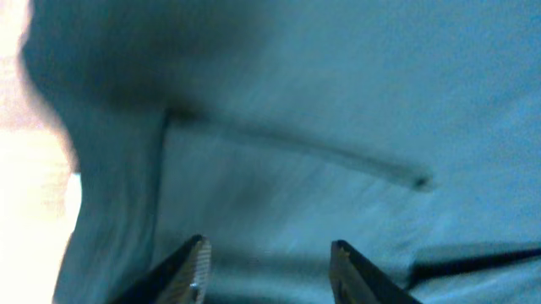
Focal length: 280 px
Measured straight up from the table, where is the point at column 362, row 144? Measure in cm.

0 cm

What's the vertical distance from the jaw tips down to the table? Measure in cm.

7 cm

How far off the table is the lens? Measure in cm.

14 cm

